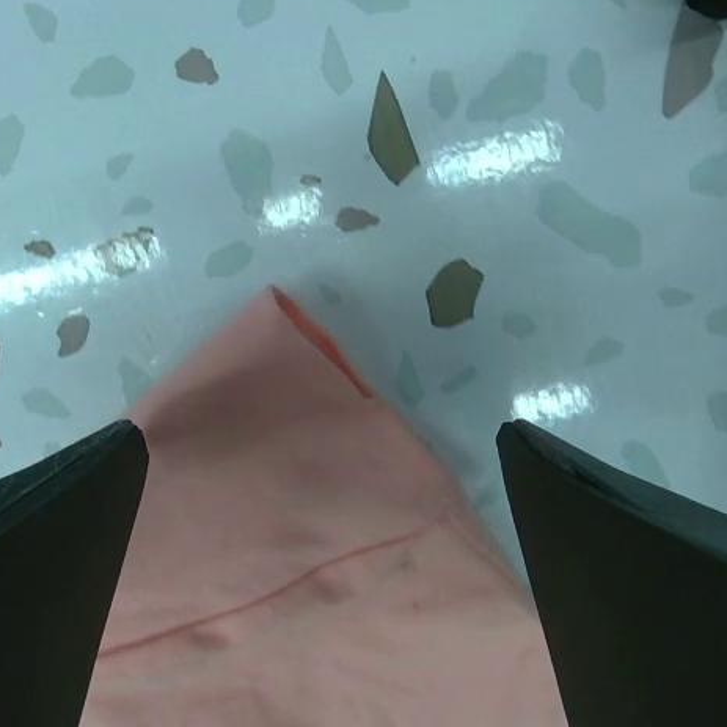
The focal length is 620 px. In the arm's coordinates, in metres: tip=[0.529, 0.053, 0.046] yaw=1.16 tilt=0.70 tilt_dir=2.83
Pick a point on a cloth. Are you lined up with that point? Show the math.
Cloth: pixel (314, 578)
Going straight down, the gripper lands at: (328, 405)
Error right in the picture ≈ -0.004 m
Error up in the picture ≈ -0.056 m
Picture right, in the arm's axes = (cos(yaw), sin(yaw)) = (cos(1.16), sin(1.16)) = (0.399, 0.917)
Picture up, in the arm's axes = (-sin(yaw), cos(yaw)) = (-0.917, 0.399)
Move = error right × picture right + error up × picture up = -0.004 × (0.399, 0.917) + (-0.056) × (-0.917, 0.399) = (0.050, -0.026) m
New position = tip + move = (0.529, 0.053) + (0.050, -0.026) = (0.579, 0.027) m
Length of the move = √(0.050² + (-0.026)²) = 0.056 m
Lined up (within 0.02 m)? 0.056 ≥ 0.02, so no
